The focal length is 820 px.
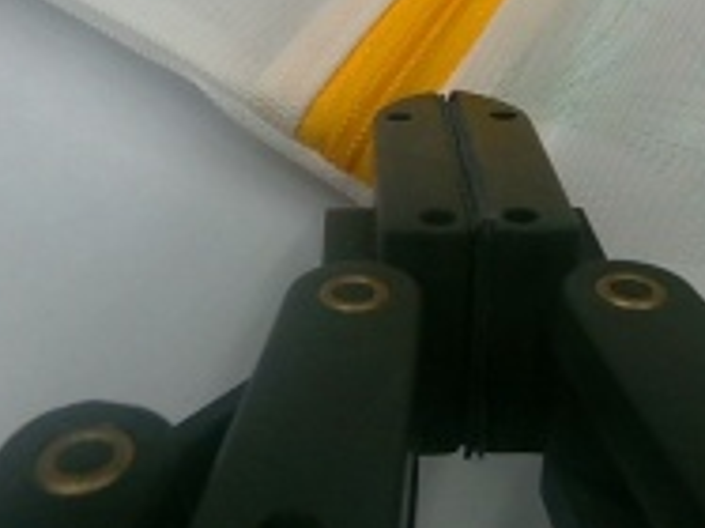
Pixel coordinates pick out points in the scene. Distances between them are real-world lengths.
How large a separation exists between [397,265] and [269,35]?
0.055 metres

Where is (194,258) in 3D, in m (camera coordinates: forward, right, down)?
(0.108, -0.021, -0.001)

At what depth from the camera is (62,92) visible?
0.392 feet

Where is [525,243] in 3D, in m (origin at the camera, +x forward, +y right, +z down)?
(0.075, 0.016, -0.002)

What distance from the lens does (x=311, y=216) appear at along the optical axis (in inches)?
4.12

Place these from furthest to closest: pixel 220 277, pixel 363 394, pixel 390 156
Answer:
pixel 220 277 > pixel 390 156 > pixel 363 394

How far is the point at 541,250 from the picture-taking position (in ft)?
0.246

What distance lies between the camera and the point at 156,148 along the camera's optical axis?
0.115 metres

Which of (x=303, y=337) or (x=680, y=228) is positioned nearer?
(x=303, y=337)

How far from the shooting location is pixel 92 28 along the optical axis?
0.406ft

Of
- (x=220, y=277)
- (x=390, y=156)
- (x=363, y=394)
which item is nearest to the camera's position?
(x=363, y=394)

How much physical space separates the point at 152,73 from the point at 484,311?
0.223 ft

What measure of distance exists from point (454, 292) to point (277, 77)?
43mm

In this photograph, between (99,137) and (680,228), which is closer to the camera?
(680,228)

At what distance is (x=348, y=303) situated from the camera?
0.231ft

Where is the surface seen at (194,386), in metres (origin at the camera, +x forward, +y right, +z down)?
(0.101, -0.019, 0.015)

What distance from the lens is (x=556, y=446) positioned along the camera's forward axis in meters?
0.079

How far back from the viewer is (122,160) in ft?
0.376

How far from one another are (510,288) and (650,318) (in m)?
0.014

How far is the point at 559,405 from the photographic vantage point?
3.05 inches

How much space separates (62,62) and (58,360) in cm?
4.6

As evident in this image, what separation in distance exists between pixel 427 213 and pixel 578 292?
1.7 cm
